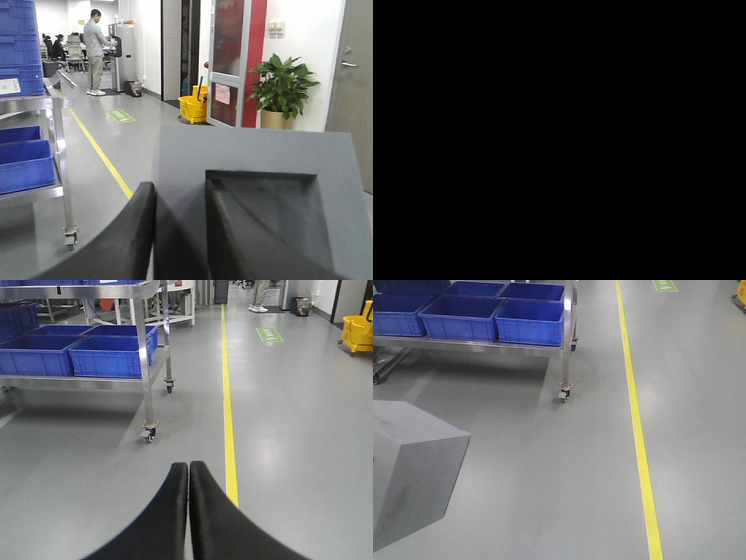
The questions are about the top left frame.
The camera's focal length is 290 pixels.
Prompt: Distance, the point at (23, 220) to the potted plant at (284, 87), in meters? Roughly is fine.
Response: 2.3

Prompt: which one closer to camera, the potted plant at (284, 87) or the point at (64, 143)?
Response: point at (64, 143)

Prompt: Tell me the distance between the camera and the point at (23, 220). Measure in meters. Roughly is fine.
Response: 1.9

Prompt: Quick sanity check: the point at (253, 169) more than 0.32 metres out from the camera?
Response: No

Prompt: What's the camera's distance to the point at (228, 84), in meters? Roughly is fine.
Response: 3.3

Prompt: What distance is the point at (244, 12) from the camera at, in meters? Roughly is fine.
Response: 3.0

